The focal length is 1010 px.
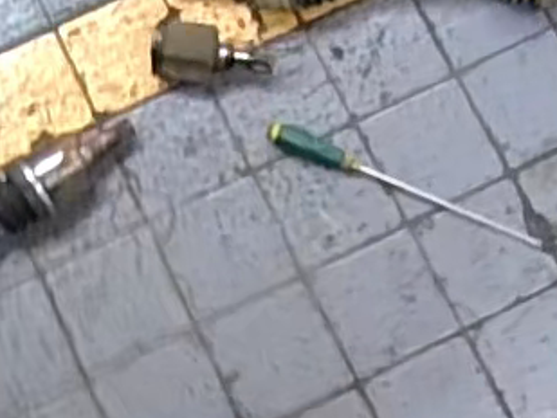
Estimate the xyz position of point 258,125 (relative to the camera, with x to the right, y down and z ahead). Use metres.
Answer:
(-0.026, -0.112, 1.340)

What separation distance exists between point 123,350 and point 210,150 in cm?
28.3

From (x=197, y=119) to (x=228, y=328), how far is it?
10.99 inches

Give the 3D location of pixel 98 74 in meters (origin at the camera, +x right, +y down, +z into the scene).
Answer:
(-0.243, -0.181, 1.356)

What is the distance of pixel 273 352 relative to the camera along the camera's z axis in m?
1.279

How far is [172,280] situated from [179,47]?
30.0cm

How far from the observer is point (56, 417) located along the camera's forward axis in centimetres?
127.8

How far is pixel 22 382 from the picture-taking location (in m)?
1.286

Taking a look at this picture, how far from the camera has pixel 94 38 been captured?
1.364m

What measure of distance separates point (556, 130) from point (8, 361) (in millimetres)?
777

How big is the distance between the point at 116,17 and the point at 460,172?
51.1cm

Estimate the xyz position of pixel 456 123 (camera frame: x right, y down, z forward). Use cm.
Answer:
(24.1, -11.5, 135.6)

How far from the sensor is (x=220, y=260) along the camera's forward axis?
4.326ft

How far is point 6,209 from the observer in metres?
1.249

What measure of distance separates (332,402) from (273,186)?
288mm

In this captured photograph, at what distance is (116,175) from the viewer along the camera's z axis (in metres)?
1.323

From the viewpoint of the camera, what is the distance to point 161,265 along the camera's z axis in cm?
131.4

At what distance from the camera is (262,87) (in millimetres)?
1350
